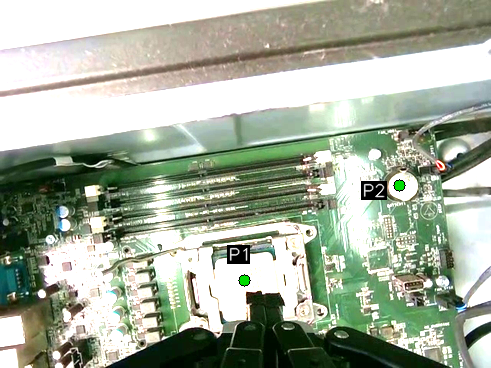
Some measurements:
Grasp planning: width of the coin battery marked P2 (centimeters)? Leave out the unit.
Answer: 2.3
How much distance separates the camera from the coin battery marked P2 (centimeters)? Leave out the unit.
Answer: 20.2
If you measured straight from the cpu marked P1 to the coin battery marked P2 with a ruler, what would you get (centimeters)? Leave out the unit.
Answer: 12.1
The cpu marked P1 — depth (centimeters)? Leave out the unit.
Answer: 20.0
